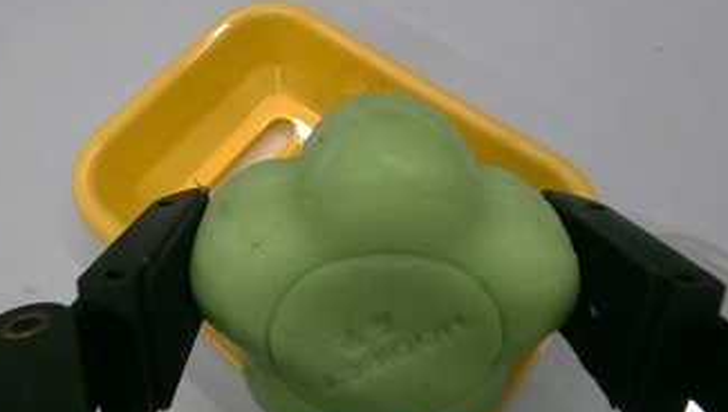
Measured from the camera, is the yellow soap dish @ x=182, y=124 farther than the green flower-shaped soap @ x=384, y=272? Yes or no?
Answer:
yes
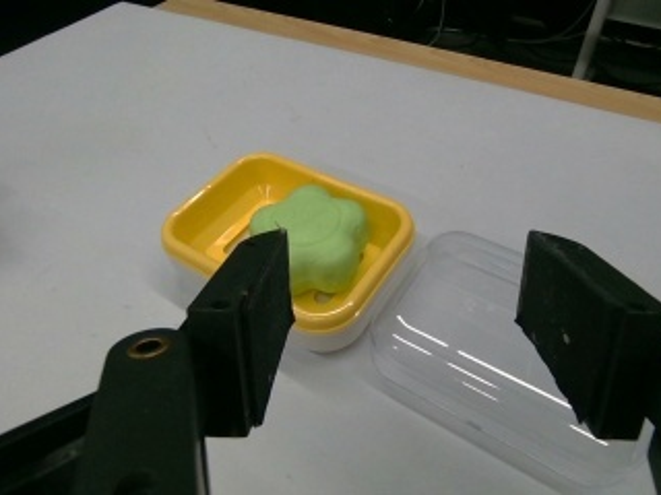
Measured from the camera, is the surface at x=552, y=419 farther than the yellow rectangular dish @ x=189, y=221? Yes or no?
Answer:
no
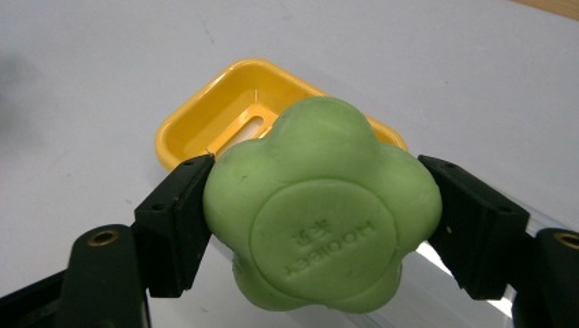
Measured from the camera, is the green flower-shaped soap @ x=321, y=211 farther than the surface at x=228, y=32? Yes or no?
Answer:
no
